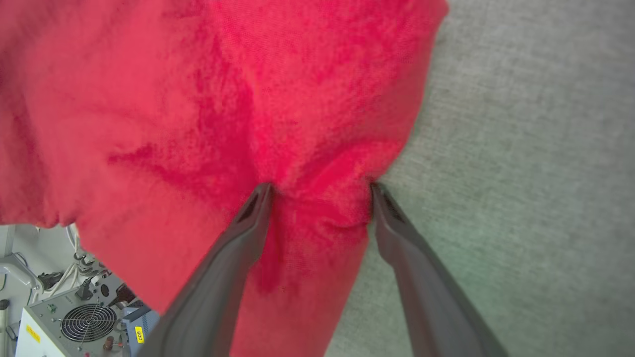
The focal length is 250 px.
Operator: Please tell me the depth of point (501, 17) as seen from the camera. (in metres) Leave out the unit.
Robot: 0.079
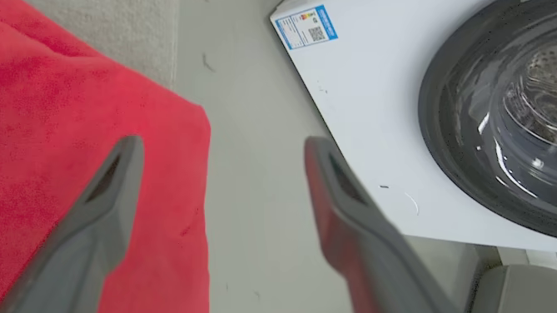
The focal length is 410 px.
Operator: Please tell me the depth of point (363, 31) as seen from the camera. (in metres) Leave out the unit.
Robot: 0.709
